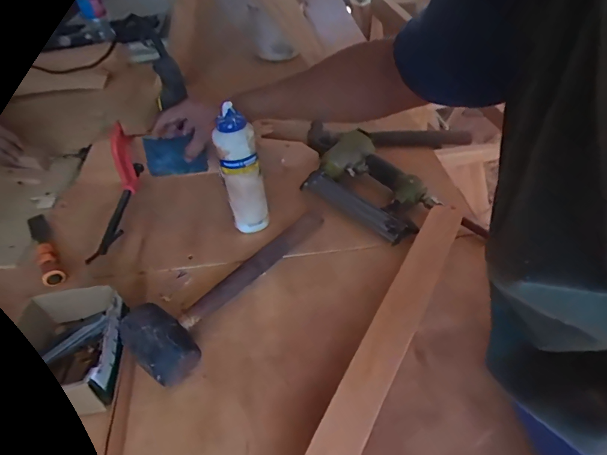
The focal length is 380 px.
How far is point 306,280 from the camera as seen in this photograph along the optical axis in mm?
551

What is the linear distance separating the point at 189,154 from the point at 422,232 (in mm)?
366

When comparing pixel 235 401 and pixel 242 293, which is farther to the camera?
pixel 242 293

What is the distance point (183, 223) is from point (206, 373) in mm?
261

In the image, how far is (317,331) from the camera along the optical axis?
0.504 meters

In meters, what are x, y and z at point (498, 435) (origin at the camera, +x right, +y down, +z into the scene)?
(0.208, 0.222, 0.407)

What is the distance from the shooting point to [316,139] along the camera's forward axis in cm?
77.2

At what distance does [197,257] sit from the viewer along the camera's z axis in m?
0.596

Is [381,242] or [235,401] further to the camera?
[381,242]

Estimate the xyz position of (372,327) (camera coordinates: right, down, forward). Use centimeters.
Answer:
(8.2, 11.8, 44.9)

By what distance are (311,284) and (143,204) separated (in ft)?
1.059

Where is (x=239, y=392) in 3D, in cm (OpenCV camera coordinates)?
(-7.6, 19.5, 45.1)

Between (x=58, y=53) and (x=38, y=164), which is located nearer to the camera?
(x=38, y=164)

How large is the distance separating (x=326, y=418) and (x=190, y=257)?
0.326 metres

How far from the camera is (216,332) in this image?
0.489 metres

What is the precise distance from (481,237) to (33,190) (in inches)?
31.53

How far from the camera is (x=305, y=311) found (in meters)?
0.520

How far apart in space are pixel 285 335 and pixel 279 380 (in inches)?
2.32

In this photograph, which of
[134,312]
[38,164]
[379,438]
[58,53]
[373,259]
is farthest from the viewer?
[58,53]

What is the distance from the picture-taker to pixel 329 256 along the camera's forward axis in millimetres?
576

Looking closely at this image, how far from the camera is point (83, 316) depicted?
1.671ft

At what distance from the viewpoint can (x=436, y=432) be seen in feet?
1.350

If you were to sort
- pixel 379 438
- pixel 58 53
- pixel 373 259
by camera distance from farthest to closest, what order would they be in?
pixel 58 53 → pixel 373 259 → pixel 379 438
